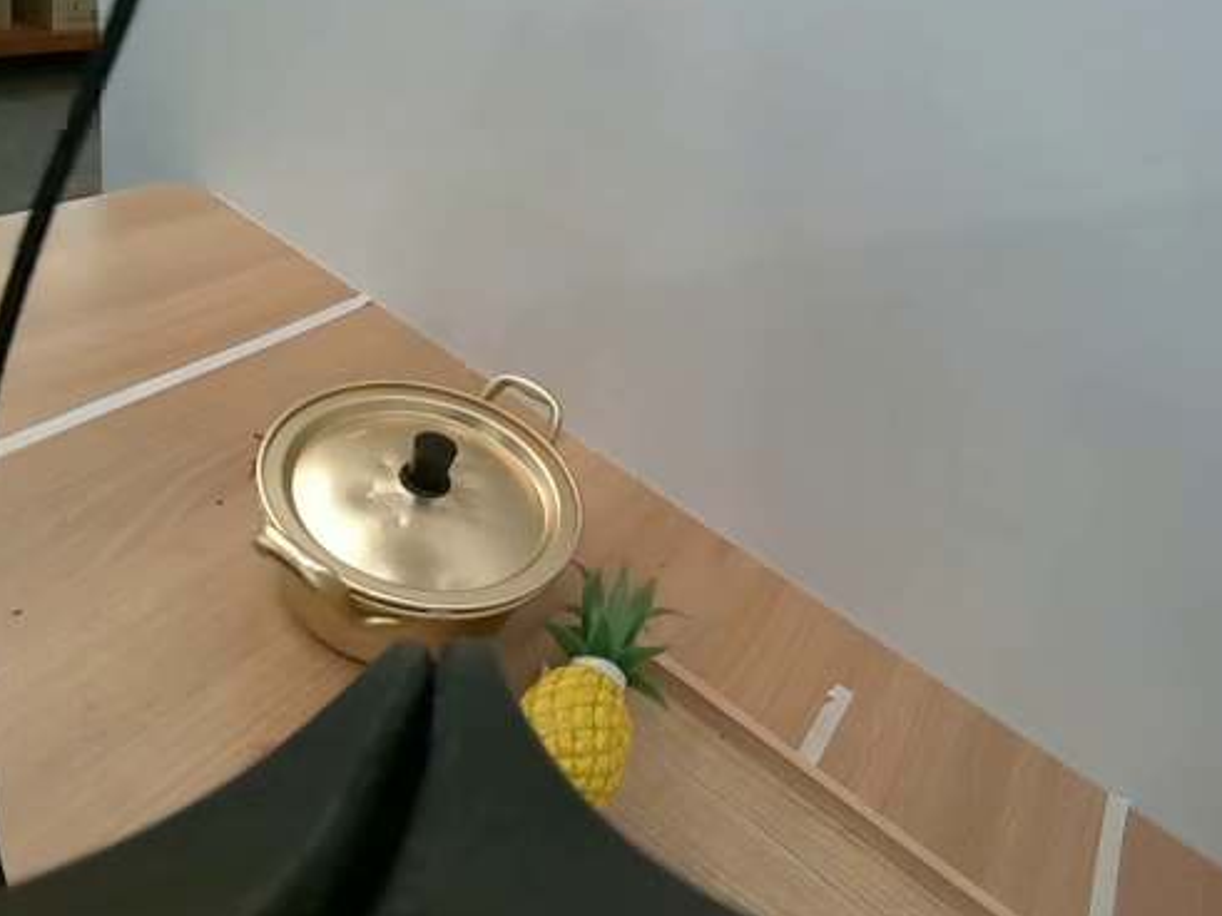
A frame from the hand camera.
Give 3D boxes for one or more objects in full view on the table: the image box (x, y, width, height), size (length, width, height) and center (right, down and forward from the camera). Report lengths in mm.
- gold metal pot: [256, 376, 326, 284]; [302, 166, 97]; [-103, -4, 559] mm

